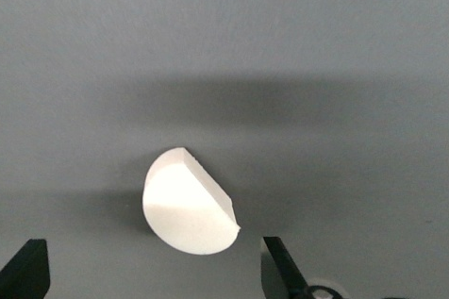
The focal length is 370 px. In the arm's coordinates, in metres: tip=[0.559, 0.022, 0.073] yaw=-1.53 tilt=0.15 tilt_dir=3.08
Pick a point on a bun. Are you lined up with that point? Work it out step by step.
Bun: at (190, 202)
Where the gripper would land: (161, 217)
Offset right in the picture: about 0.015 m
Offset up in the picture: about 0.009 m
Picture right, in the arm's axes = (cos(yaw), sin(yaw)) = (cos(-1.53), sin(-1.53)) = (0.041, -0.999)
Picture up, in the arm's axes = (-sin(yaw), cos(yaw)) = (0.999, 0.041)
Move = offset right * picture right + offset up * picture up = 0.015 * (0.041, -0.999) + 0.009 * (0.999, 0.041) = (0.010, -0.015) m
Target = tip + move = (0.559, 0.022) + (0.010, -0.015) = (0.569, 0.007) m
Distance to move = sqrt(0.010^2 + (-0.015)^2) = 0.018 m
Lined up (within 0.02 m)? 0.018 < 0.02, so yes
